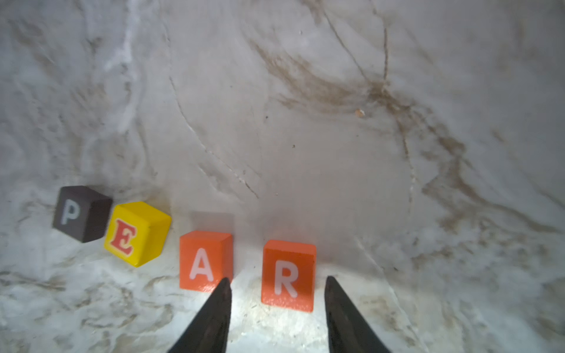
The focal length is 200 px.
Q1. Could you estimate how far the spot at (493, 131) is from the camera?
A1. 10.1 cm.

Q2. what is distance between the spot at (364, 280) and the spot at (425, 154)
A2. Just about 7.4 cm.

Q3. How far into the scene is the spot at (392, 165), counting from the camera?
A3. 11.1 cm.

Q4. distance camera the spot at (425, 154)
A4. It's about 10.8 cm away.

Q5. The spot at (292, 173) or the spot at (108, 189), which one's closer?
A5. It looks like the spot at (292, 173) is nearer.

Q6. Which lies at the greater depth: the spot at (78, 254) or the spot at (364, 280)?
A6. The spot at (78, 254).

